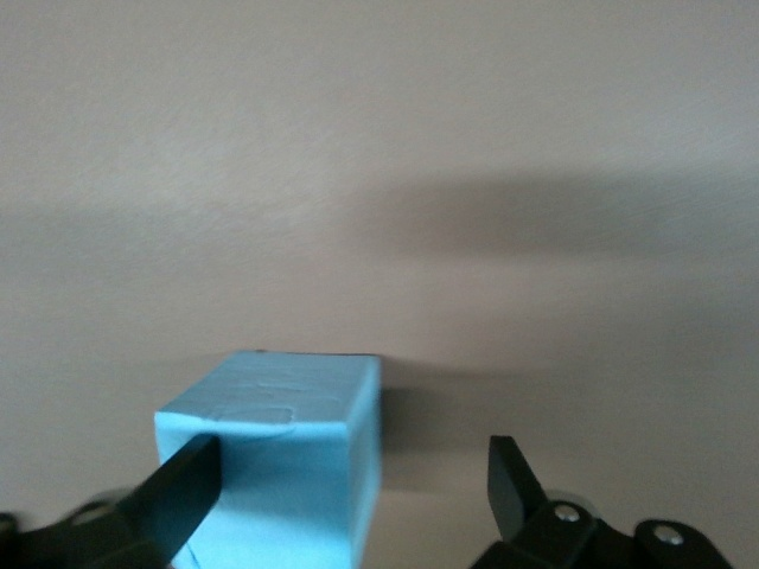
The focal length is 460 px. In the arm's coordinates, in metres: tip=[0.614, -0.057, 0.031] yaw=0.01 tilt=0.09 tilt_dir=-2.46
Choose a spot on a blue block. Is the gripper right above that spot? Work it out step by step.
Blue block: at (286, 458)
Going straight down, the gripper lands at: (354, 463)
Error right in the picture ≈ -0.017 m
Error up in the picture ≈ 0.015 m
Picture right, in the arm's axes = (cos(yaw), sin(yaw)) = (cos(0.01), sin(0.01)) = (1.000, 0.010)
Picture up, in the arm's axes = (-sin(yaw), cos(yaw)) = (-0.010, 1.000)
Move = error right × picture right + error up × picture up = -0.017 × (1.000, 0.010) + 0.015 × (-0.010, 1.000) = (-0.017, 0.015) m
New position = tip + move = (0.614, -0.057) + (-0.017, 0.015) = (0.597, -0.042) m
Distance to move = √((-0.017)² + 0.015²) = 0.023 m
Lined up (within 0.02 m)? 0.023 ≥ 0.02, so no
